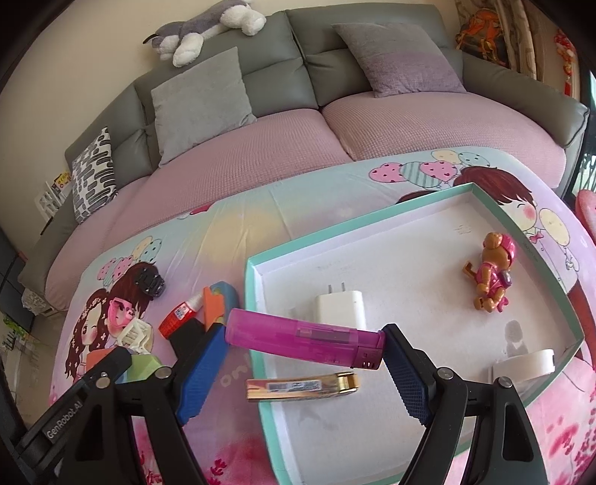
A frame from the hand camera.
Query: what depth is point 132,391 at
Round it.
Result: 5 centimetres
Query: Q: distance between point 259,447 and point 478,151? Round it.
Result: 53 centimetres
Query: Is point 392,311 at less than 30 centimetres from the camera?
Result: yep
